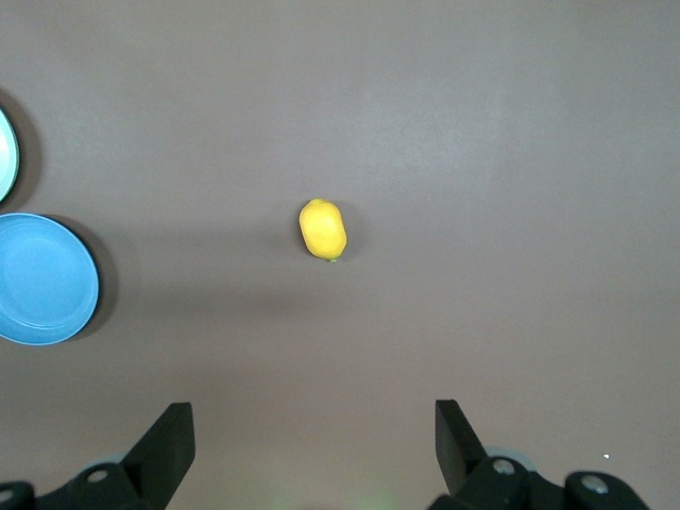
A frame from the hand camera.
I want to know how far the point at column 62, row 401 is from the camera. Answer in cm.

Around 66.0 centimetres.

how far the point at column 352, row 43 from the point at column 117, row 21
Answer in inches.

roughly 12.6 inches

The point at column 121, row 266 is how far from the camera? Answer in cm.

61.8 centimetres.

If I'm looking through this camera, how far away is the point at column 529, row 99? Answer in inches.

I'd estimate 22.5 inches.

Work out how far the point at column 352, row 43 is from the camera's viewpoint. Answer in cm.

55.8 centimetres from the camera.

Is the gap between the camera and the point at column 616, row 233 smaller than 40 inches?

Yes

